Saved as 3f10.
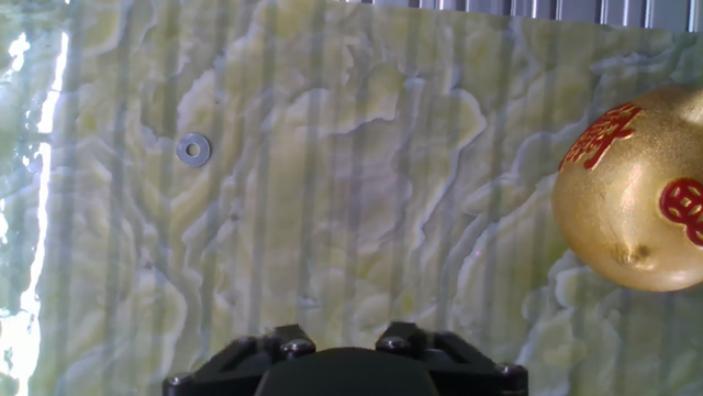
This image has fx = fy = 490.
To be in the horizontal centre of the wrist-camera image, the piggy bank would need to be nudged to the left.
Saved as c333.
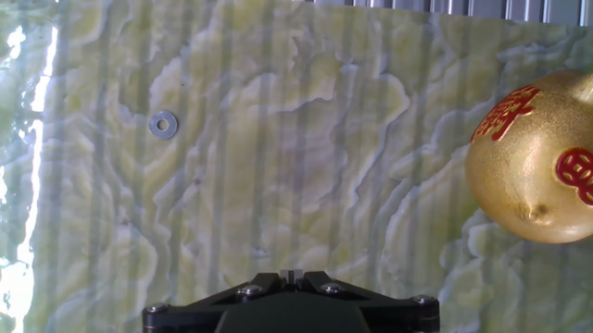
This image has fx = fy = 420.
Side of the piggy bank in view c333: right.
